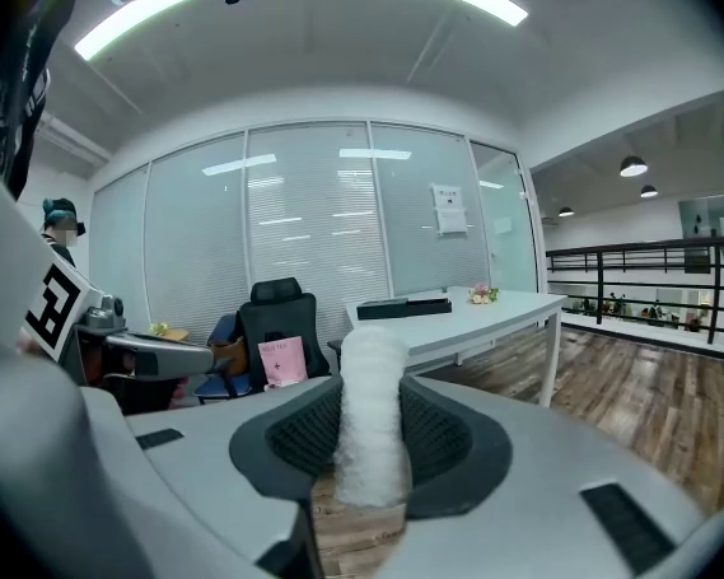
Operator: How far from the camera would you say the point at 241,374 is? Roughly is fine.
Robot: Approximately 1.2 m.
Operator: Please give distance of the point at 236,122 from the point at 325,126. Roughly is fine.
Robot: Approximately 0.9 m.
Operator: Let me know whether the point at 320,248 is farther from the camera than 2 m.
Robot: No.
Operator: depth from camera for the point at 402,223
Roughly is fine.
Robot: Approximately 1.6 m.
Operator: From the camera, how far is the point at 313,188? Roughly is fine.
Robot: Approximately 1.5 m.
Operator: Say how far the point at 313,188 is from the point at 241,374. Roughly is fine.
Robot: Approximately 1.5 m.
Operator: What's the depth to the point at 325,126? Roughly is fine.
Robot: Approximately 1.4 m.
